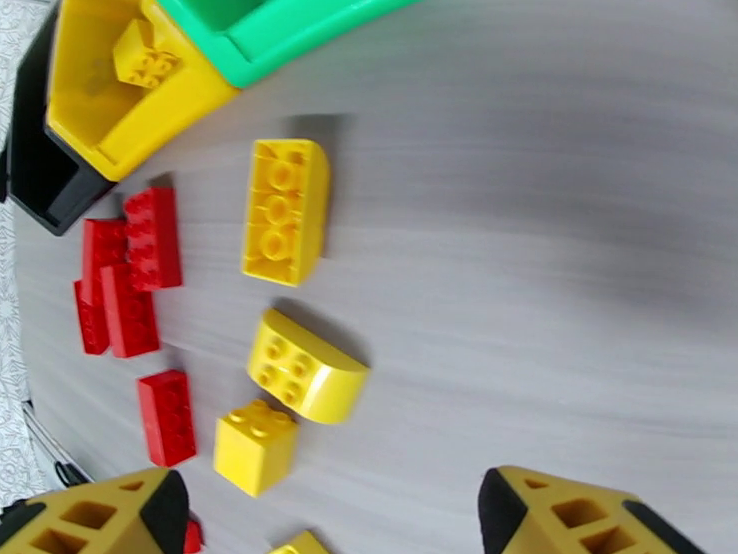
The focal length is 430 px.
**how far forward along the gripper's axis is the yellow bin near x=133, y=82 relative to the finger tips**
Approx. 208 mm

**Does the yellow bin near x=133, y=82 appear on the left or right relative to the tool tip?**
Left

**how much up/down does the arm need to go, in the gripper frame, to face the yellow bin near x=133, y=82 straight on**
100 mm up

